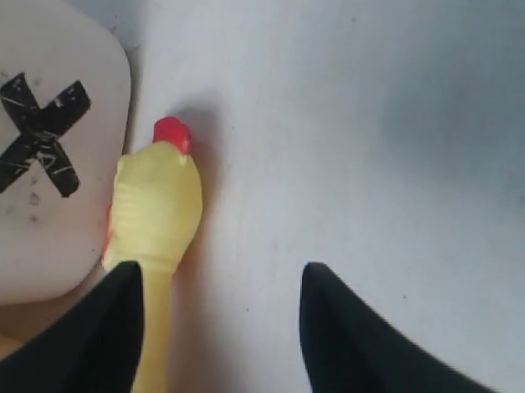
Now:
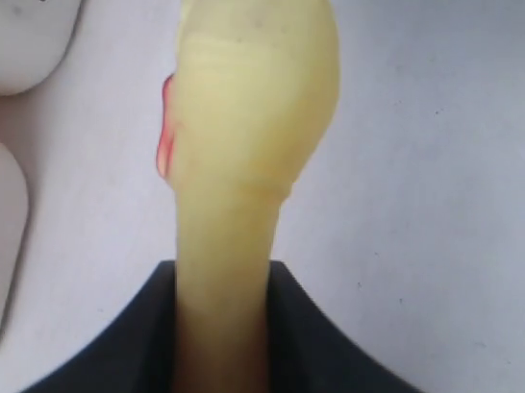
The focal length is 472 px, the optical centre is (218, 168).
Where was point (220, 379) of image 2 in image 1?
out of view
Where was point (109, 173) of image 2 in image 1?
hidden
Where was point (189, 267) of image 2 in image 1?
moved
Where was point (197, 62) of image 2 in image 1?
moved
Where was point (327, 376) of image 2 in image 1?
on the gripper
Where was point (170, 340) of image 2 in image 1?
on the gripper
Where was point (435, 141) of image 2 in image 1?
out of view
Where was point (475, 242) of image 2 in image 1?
out of view
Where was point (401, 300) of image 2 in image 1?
out of view
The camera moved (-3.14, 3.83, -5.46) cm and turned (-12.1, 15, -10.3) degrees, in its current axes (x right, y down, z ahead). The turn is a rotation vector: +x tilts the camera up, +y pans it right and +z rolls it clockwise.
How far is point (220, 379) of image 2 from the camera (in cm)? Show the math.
Same point in image 1: out of view, so can't triangulate
Estimated depth ≈ 9.6 cm
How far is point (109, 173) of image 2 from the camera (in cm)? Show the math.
Same point in image 1: hidden, so can't triangulate
Estimated depth ≈ 26.5 cm
